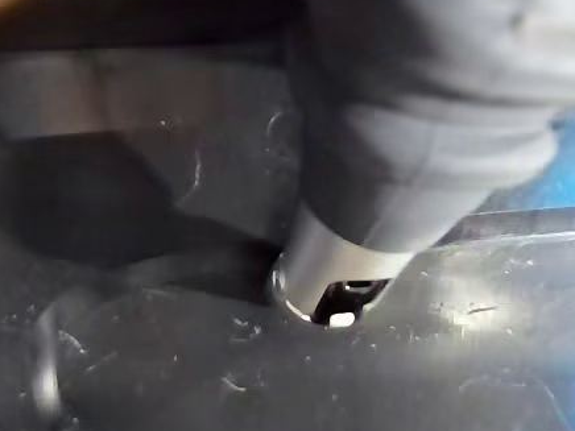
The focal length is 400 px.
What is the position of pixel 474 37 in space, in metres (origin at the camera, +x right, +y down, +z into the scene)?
(0.029, -0.028, 0.061)

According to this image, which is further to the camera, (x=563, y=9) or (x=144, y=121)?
(x=144, y=121)

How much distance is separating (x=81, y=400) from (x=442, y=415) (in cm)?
11.3

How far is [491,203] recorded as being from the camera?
0.398ft

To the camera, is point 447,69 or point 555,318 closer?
point 447,69

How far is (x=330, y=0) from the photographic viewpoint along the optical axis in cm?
6.4

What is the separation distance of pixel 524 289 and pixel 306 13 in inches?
4.25

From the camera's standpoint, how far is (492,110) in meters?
0.069

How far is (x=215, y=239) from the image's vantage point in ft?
0.405

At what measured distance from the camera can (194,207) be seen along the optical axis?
0.120 metres

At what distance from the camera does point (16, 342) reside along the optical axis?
4.97 inches

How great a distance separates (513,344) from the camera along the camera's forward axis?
12.5 cm

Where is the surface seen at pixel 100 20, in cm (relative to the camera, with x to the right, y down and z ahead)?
(-4.9, -5.1, 10.6)

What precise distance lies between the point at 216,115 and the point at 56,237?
0.061m

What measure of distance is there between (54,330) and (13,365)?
0.016m

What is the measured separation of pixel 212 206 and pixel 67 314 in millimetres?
57

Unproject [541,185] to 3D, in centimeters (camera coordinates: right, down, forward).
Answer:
(7.8, -0.9, 11.9)

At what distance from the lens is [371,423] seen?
12.4 centimetres

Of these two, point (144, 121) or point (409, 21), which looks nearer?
point (409, 21)

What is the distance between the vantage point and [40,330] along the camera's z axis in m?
0.127

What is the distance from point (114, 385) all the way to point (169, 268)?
0.041m
